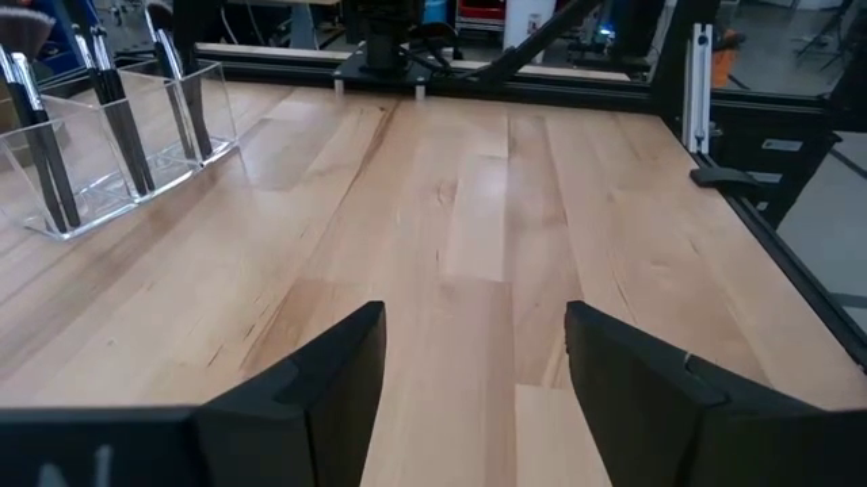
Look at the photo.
Q: If the brush near (25,25) were shoved to the left across the picture, would it head toward the middle or the edge?
A: the edge
Q: Poking the brush near (25,25) so it moves toward the image's vertical centre line: right or left side?
A: left
